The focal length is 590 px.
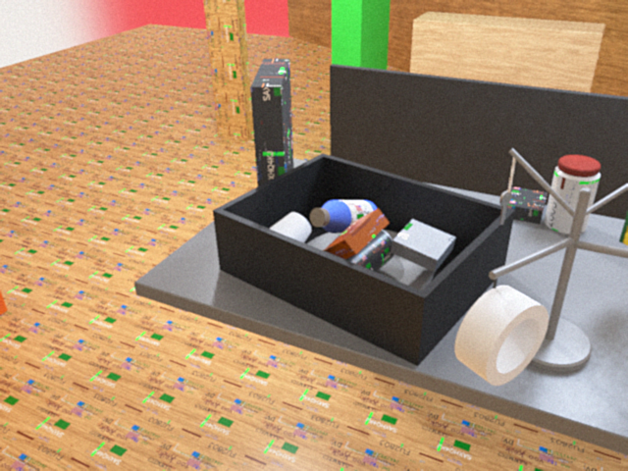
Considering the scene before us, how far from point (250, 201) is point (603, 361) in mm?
607

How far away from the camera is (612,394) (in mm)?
774

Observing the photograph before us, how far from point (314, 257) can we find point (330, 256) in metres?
0.03

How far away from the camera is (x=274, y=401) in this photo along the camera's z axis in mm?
1771

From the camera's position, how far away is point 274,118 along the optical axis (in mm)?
1059

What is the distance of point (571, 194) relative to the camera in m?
1.08

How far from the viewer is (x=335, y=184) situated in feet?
3.87

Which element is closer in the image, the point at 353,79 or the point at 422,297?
the point at 422,297

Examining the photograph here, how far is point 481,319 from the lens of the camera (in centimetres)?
67.7

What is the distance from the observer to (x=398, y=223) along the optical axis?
3.661ft

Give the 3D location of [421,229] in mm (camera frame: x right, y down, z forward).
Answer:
(181, -11, 989)

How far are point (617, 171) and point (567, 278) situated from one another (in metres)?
0.71

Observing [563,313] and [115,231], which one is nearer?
[563,313]

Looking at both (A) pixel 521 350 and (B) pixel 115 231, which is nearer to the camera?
(A) pixel 521 350

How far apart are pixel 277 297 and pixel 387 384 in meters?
0.97

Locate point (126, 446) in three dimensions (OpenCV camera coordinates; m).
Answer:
(-0.524, 0.590, 1.637)

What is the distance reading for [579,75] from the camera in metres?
2.49
